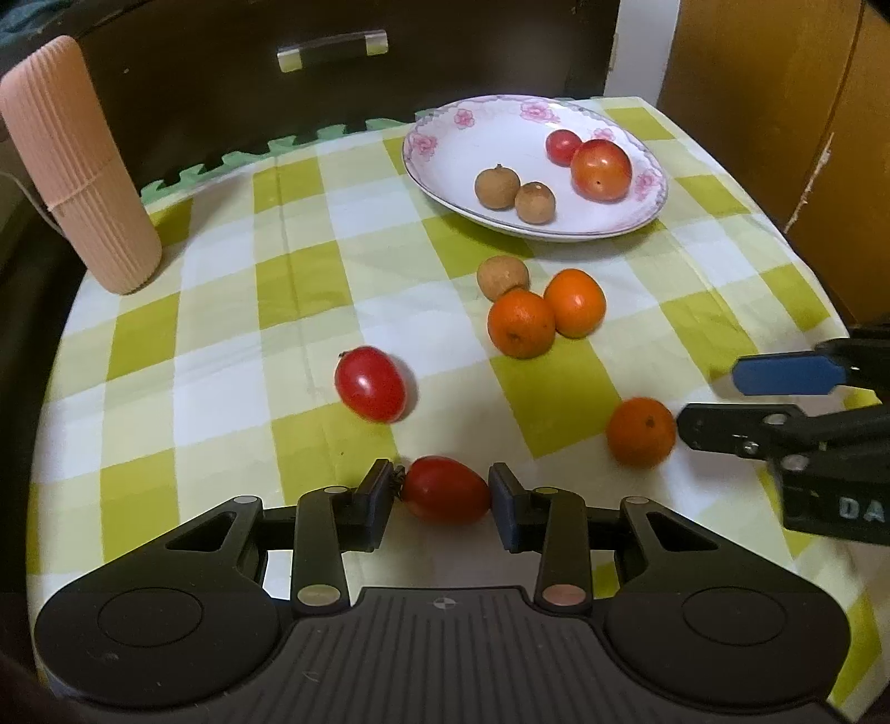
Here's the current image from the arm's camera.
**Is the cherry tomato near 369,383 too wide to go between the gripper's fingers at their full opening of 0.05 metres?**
No

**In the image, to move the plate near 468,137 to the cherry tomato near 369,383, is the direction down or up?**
down

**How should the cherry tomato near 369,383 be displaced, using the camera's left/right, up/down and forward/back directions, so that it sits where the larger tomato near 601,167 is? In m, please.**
right by 0.135, up by 0.140 and forward by 0.060

